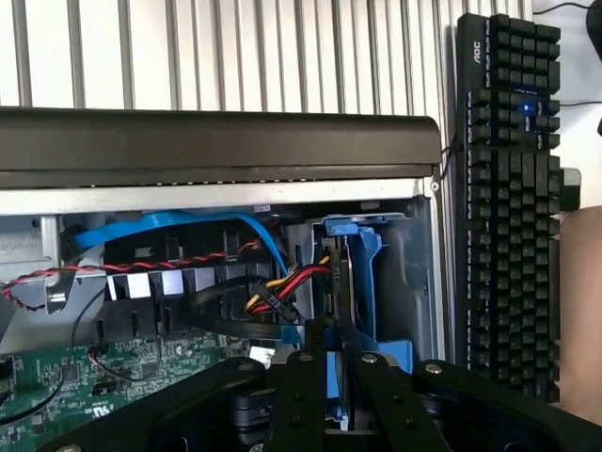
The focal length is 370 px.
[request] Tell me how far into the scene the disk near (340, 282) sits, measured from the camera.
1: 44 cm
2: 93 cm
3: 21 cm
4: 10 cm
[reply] 3: 21 cm
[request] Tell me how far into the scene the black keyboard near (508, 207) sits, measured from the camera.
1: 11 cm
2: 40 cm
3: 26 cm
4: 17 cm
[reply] 2: 40 cm
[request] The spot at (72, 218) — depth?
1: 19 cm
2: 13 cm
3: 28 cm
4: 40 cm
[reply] 1: 19 cm
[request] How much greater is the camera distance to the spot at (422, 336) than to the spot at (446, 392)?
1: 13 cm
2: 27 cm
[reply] 1: 13 cm
